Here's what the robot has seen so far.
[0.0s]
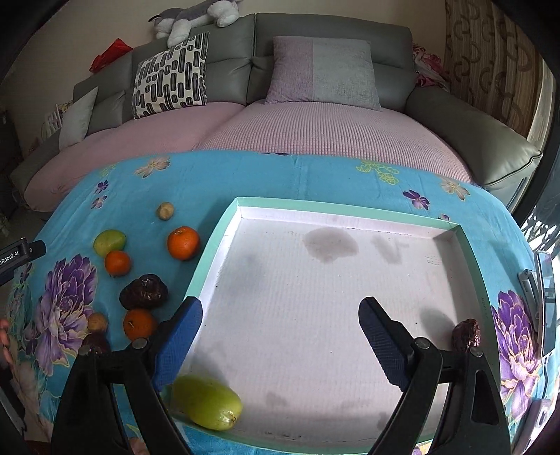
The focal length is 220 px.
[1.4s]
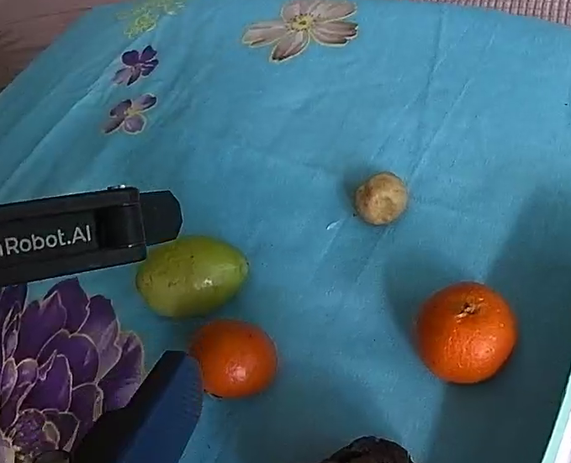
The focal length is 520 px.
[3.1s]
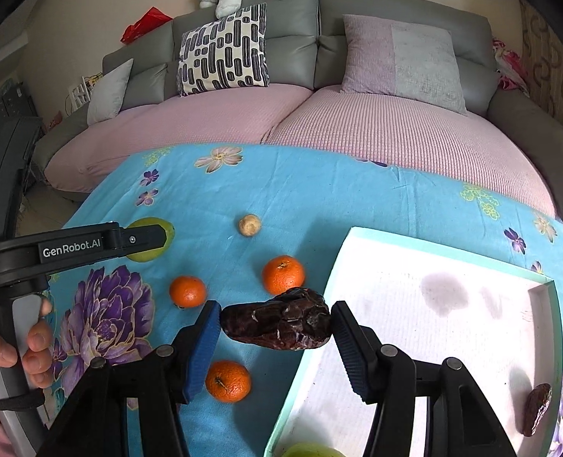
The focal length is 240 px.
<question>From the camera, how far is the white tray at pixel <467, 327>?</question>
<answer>6.2 inches.</answer>
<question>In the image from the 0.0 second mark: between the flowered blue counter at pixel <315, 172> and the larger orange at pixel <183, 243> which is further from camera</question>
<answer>The flowered blue counter is the more distant one.</answer>
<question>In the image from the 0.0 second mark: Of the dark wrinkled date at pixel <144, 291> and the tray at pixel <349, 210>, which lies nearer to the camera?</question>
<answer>The nearer one is the dark wrinkled date.</answer>
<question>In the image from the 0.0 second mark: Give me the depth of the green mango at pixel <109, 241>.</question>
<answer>8.6 inches from the camera.</answer>
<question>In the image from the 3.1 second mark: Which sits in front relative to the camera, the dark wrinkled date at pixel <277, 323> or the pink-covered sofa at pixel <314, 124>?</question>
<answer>Pretty sure it's the dark wrinkled date.</answer>
